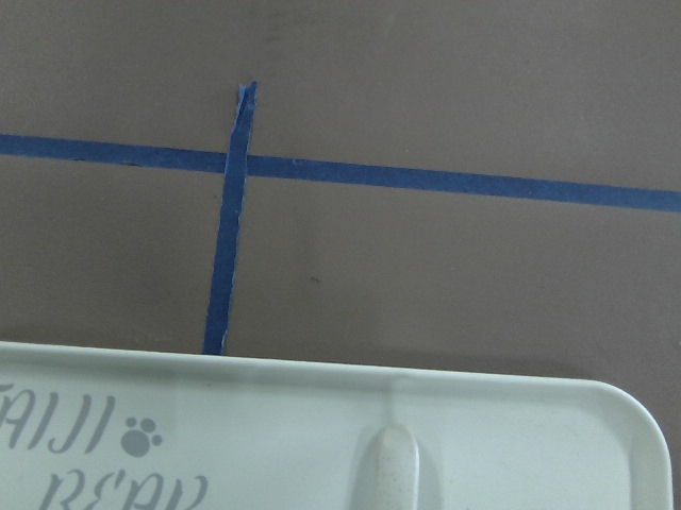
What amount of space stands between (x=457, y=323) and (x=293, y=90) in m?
0.132

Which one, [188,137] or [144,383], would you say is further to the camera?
[188,137]

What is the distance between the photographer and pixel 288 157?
228 millimetres

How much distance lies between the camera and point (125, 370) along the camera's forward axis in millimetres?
204

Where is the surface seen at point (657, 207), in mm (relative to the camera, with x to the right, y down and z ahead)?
(148, -24, 231)

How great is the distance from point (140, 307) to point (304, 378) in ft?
0.254

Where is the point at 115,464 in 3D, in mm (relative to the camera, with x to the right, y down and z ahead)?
(-91, 84, 199)

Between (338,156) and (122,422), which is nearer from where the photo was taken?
(122,422)

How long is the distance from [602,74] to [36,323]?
285 millimetres

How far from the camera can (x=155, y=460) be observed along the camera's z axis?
0.656 ft

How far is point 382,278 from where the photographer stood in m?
0.220

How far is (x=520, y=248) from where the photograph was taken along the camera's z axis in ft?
0.738

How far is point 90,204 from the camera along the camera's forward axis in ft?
0.724

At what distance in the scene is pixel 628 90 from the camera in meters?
0.241

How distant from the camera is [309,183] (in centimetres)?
22.6

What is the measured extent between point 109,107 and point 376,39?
0.426 ft

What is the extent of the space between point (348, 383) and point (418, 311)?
0.044 meters

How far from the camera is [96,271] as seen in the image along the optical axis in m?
0.216

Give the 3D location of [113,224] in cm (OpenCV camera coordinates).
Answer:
(-10.1, -1.5, 21.9)

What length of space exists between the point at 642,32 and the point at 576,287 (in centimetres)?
13.6
